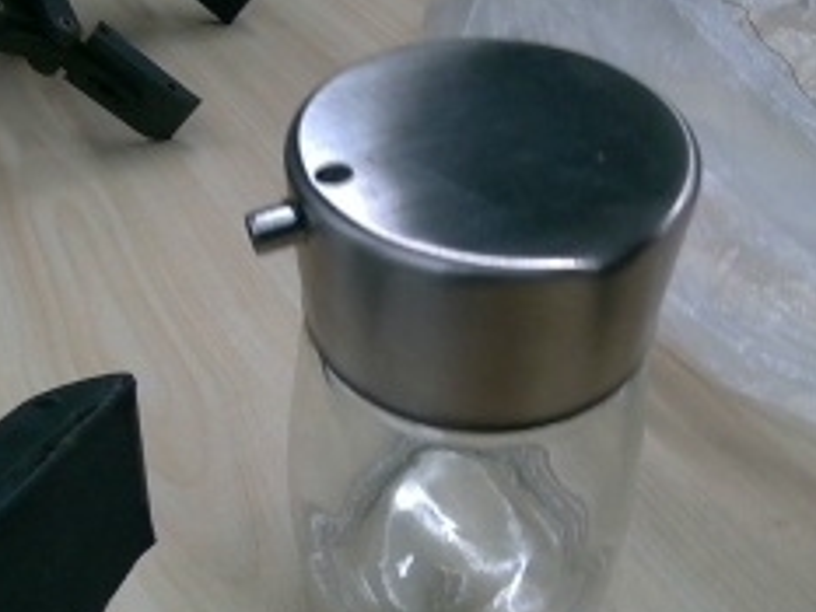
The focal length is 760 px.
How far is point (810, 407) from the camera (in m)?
0.187
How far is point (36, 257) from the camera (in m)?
0.241
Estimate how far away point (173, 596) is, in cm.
16.9
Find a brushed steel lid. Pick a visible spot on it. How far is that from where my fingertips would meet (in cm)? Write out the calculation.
Where the fingertips would meet: at (475, 397), depth ≈ 11.2 cm
Brushed steel lid: at (481, 218), depth ≈ 8.4 cm
Ahead = object depth - fingertip depth = 8.4 - 11.2 = -2.8 cm
Right of the fingertips ≈ -0.2 cm
Down from the fingertips ≈ -2.1 cm
Distance = √(ahead² + right² + down²) = √((-2.8)² + (-0.2)² + (-2.1)²) = 3.5 cm
